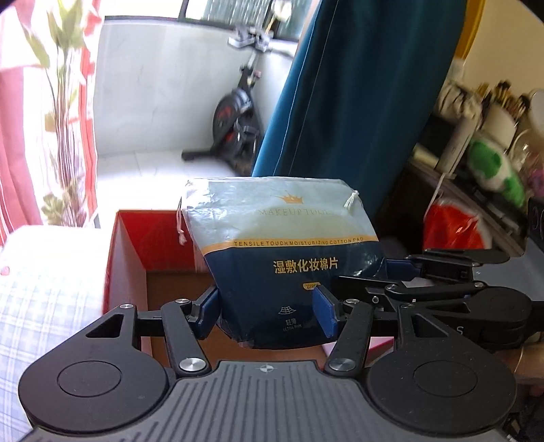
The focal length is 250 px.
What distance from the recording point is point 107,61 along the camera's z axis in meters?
1.135

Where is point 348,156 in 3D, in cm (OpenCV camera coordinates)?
(15.1, -13.5, 44.5)

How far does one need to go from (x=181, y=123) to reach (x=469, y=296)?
199.7 centimetres

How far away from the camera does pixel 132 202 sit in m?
1.236

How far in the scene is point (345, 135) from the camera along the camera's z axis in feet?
1.366

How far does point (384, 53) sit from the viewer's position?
311 millimetres

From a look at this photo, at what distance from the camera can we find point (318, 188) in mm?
207

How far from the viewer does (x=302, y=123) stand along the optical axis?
0.391 metres

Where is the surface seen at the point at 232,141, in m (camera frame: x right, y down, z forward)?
(-0.223, -0.567, 1.575)

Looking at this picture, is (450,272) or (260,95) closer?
(450,272)

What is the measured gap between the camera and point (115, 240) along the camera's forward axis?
25.4 cm

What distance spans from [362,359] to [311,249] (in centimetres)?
11.4

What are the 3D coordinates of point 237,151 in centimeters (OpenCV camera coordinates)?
(-18.8, -50.1, 157.1)

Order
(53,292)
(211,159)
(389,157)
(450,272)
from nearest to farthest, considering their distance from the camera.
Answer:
(450,272)
(53,292)
(389,157)
(211,159)

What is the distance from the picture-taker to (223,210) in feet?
0.567

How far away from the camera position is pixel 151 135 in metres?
1.678

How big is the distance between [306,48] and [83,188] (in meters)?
0.782

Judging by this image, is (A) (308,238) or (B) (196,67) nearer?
(A) (308,238)

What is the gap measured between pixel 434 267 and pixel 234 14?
216.1 cm

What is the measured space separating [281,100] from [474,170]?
19.04 inches

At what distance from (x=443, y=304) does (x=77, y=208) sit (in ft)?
2.944

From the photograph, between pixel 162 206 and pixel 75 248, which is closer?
pixel 75 248

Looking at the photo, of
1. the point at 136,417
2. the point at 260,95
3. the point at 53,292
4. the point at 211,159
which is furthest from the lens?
the point at 211,159
